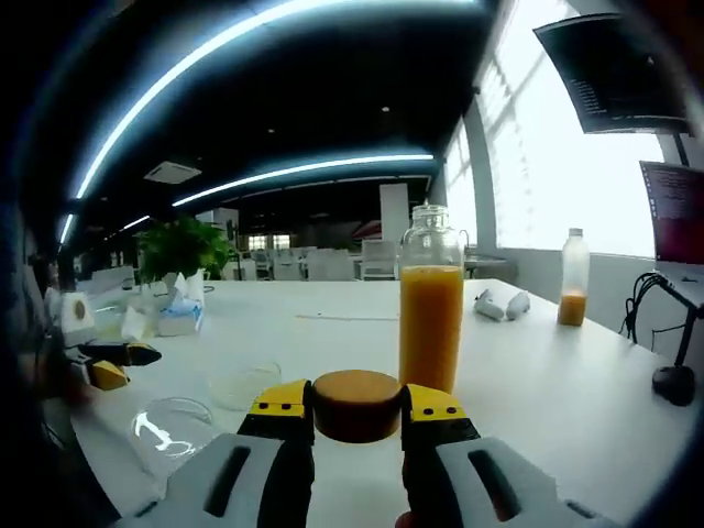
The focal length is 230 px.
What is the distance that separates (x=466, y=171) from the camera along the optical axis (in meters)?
2.839

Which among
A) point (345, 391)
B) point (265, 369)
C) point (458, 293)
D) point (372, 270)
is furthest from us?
point (372, 270)

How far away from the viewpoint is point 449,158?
360.1 cm

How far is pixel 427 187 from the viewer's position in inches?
203.11

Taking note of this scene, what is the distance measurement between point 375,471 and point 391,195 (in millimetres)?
5177

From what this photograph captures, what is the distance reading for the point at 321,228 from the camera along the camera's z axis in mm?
5056

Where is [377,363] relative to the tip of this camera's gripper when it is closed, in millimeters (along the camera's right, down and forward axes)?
(10, 78, 194)

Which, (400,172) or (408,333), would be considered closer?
(408,333)

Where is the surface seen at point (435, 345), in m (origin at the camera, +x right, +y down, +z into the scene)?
(0.070, 0.072, 0.212)

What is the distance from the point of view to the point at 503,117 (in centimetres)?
145.2

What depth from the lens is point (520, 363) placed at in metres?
0.265

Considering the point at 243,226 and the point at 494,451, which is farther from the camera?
the point at 243,226

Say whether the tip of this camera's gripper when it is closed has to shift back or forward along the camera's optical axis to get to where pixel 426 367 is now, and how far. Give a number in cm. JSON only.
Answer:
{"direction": "forward", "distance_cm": 8.8}

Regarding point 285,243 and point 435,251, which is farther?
point 285,243

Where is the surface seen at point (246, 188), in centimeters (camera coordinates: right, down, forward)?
(-269.5, -193.6, 468.2)

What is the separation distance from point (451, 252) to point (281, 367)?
275mm

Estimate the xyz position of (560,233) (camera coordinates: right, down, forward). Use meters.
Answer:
(1.178, -0.230, 1.012)

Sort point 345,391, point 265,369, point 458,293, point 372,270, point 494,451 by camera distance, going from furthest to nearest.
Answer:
point 372,270
point 265,369
point 458,293
point 345,391
point 494,451

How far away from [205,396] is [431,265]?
11.94 inches

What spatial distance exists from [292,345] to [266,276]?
15.756 ft

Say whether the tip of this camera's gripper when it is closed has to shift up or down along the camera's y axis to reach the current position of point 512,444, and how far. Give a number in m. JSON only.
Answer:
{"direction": "down", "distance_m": 0.096}

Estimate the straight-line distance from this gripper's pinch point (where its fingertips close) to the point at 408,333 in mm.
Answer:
102

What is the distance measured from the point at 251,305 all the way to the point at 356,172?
4.555m

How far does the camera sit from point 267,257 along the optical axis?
476.1cm

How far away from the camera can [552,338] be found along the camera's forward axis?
0.320 meters

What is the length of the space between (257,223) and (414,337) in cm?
548.1

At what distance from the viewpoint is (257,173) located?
3963mm
